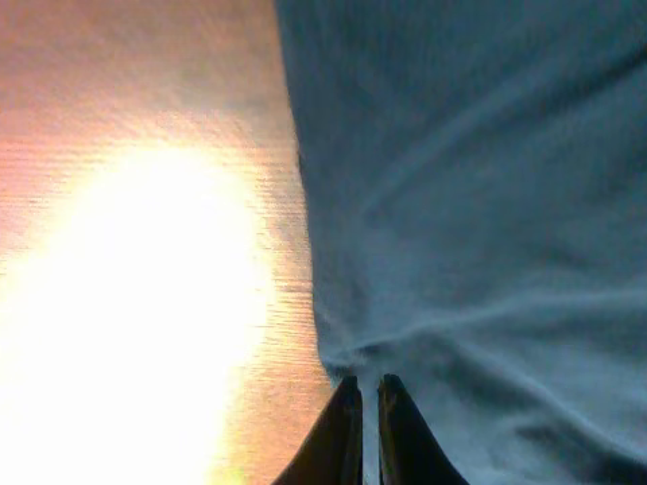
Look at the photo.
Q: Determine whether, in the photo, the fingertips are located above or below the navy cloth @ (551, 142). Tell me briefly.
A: The fingertips appear below the navy cloth @ (551, 142) in the photo.
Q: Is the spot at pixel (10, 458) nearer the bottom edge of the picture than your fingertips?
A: Yes.
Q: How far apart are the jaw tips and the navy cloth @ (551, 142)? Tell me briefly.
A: approx 3.0 inches
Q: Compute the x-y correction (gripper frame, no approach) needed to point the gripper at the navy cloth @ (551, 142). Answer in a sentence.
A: Move 1.8 inches to the right and 1.9 inches up.
